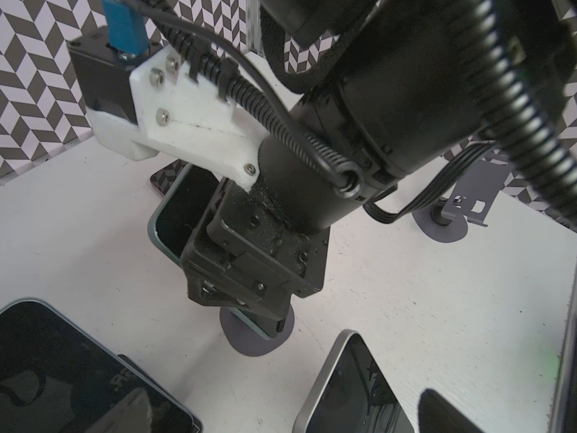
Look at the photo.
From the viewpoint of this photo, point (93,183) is 38.9 cm away.
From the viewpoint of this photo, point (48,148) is 42.4 cm away.
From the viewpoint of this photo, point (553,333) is 34.7 cm away.
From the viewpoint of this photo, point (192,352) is 27.7 cm away.
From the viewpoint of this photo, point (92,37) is 12.4 cm away.
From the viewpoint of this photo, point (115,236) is 34.5 cm away.
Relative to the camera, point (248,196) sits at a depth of 13.2 cm.
